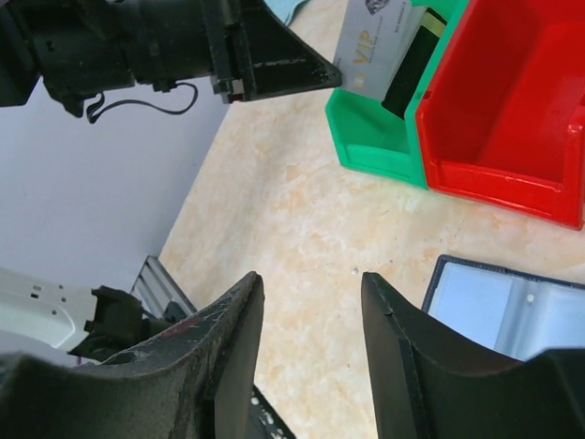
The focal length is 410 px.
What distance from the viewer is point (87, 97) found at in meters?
0.295

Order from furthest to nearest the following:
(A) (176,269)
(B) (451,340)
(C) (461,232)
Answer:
(A) (176,269) → (C) (461,232) → (B) (451,340)

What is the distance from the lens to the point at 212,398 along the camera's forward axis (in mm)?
77

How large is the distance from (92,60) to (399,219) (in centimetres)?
27.2

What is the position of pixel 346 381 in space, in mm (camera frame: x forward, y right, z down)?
(357, 49, 144)

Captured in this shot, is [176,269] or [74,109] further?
[176,269]

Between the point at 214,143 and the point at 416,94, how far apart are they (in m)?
0.572

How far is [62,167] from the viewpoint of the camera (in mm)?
752

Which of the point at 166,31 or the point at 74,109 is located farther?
the point at 74,109

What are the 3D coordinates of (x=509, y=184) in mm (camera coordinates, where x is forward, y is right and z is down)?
(256, 143, -23)

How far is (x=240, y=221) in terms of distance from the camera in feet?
2.011

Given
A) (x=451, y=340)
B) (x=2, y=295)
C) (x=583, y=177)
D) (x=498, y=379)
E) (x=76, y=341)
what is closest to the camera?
(x=498, y=379)

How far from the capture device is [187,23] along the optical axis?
27.0cm

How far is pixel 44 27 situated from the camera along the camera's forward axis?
256 millimetres

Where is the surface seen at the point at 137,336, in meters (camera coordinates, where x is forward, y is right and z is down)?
(0.533, -0.197, 0.150)

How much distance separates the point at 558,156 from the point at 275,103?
0.471 metres

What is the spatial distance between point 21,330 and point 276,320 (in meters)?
0.277

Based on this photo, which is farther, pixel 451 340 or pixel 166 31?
pixel 166 31

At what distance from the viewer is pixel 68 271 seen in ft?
2.622

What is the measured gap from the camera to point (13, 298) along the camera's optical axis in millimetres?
447

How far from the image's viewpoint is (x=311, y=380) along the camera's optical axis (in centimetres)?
39.1

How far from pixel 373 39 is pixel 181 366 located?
12.76 inches

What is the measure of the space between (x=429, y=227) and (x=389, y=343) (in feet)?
0.906
